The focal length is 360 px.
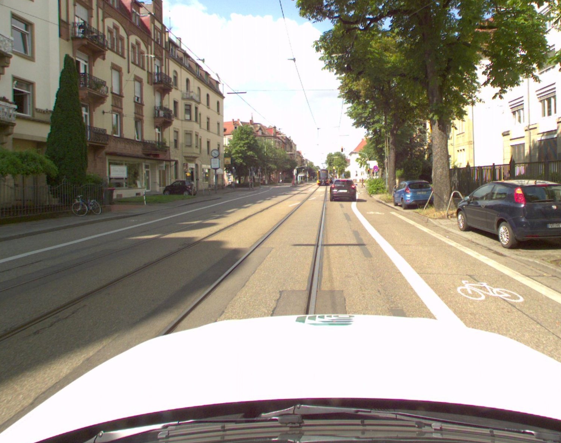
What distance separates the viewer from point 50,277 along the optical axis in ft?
21.4

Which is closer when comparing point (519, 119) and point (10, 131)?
point (10, 131)

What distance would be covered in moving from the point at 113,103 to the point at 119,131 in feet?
7.60

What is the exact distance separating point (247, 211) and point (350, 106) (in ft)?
67.4

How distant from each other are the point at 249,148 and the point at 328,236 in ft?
233

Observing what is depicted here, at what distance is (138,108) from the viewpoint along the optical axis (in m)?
33.9

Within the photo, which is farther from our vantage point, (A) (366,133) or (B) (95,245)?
(A) (366,133)

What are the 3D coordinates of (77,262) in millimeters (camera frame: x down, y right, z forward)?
(736, -3859, 7646)

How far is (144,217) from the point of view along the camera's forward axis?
1716 centimetres

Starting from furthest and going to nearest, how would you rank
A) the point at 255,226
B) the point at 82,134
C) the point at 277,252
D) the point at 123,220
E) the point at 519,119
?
the point at 519,119, the point at 82,134, the point at 123,220, the point at 255,226, the point at 277,252

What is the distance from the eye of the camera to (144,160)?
35.4 m

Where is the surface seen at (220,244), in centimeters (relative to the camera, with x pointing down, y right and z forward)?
(50, -135, 889)

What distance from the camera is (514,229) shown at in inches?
289

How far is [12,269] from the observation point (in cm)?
727

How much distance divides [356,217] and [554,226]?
752cm

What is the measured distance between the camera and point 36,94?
22.7 m

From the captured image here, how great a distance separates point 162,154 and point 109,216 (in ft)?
69.2

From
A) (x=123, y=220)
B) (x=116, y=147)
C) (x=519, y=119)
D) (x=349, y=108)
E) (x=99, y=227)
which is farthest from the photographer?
(x=349, y=108)

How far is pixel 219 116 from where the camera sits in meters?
58.5

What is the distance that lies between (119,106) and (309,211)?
2225 cm

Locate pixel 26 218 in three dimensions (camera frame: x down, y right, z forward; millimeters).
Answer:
(-192, -9315, 14693)

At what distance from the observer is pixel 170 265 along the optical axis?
22.8ft

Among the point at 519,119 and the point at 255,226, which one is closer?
the point at 255,226
